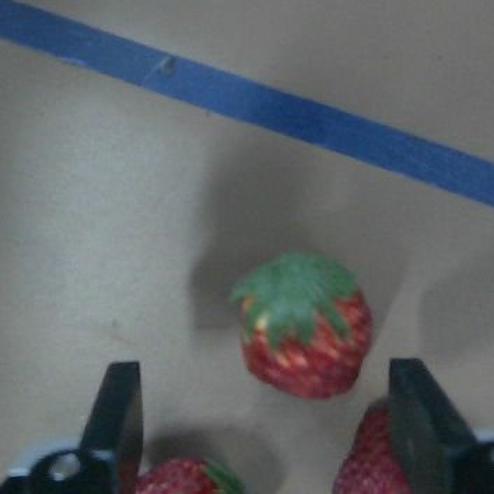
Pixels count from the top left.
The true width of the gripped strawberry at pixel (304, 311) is 0.029 metres.
